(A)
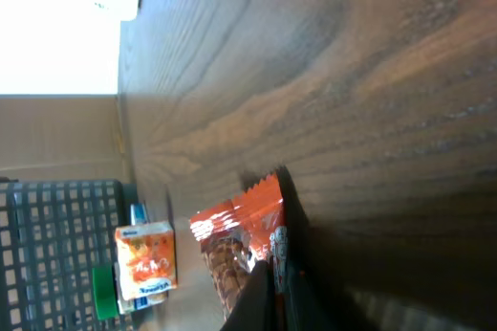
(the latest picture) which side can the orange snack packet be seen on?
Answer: left
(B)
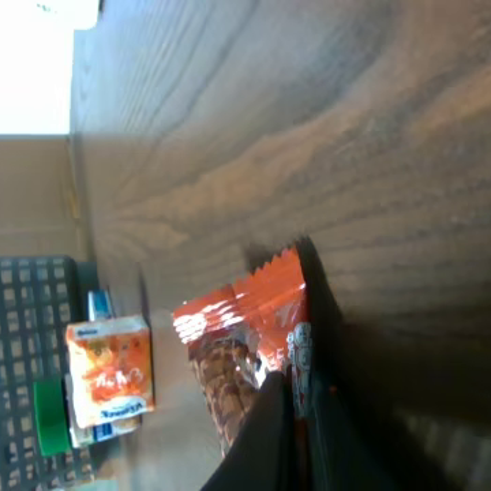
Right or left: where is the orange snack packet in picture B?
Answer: left
